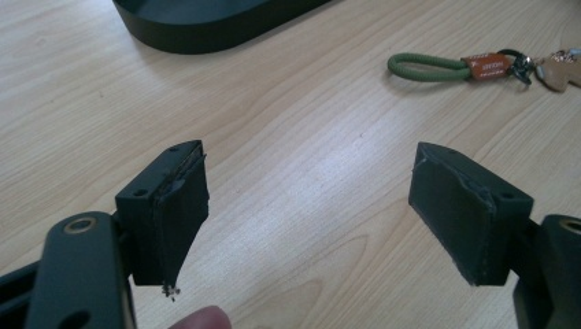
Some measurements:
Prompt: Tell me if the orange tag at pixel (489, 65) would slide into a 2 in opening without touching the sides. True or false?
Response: true

